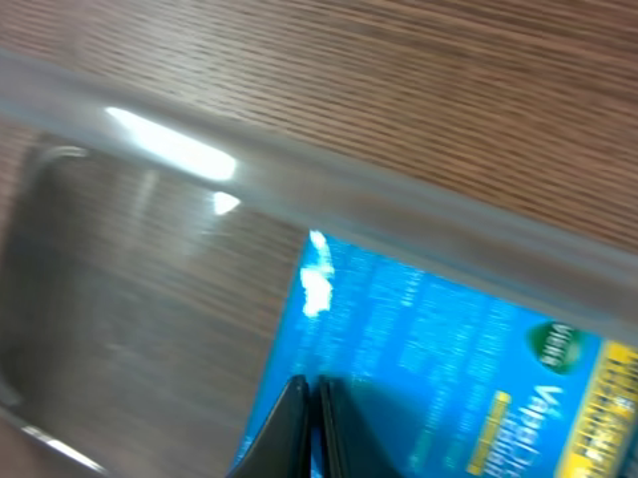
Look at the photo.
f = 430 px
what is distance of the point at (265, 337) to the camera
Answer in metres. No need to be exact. 0.14 metres
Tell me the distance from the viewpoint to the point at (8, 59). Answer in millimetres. 161 millimetres
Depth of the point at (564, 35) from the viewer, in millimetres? 117 millimetres
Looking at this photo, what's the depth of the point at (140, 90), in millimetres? 148 millimetres
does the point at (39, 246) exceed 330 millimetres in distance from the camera No
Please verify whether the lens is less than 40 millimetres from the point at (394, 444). No
